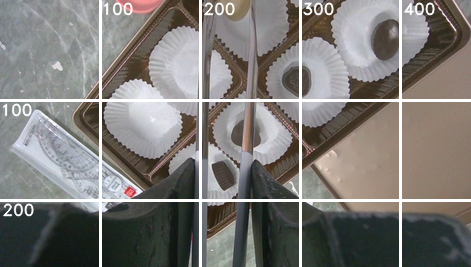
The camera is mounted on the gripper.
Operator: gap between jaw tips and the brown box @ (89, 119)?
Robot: 18.6 cm
